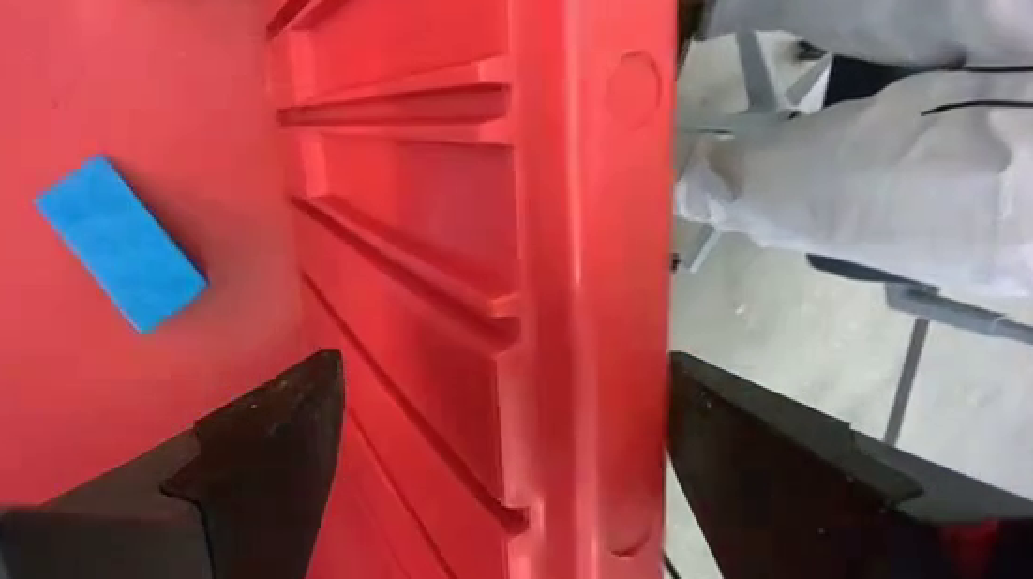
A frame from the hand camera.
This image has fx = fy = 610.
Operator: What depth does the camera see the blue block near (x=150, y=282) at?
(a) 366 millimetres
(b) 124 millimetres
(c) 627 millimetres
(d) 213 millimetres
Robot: d
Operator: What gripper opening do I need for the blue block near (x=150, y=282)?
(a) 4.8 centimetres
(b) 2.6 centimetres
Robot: b
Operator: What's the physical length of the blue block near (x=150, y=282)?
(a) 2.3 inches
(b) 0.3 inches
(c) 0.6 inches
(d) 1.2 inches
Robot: a
